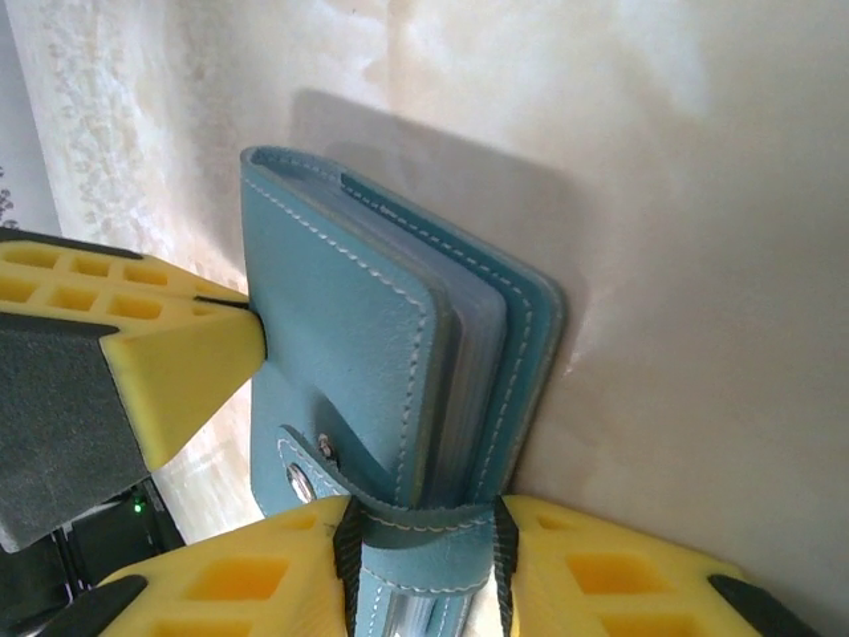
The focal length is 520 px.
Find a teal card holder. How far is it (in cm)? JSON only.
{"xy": [358, 319], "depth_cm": 8.8}
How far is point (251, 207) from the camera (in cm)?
11.4
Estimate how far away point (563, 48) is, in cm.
6.6
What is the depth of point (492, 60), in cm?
7.5
